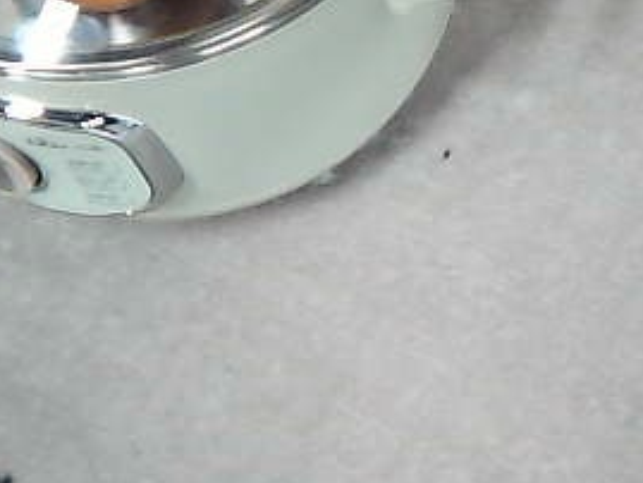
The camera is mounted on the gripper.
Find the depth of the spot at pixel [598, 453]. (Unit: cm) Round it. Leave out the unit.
42

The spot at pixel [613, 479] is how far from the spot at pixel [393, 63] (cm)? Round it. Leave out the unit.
19

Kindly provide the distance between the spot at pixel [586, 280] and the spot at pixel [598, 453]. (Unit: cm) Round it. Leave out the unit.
7

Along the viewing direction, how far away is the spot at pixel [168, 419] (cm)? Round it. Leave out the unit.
45

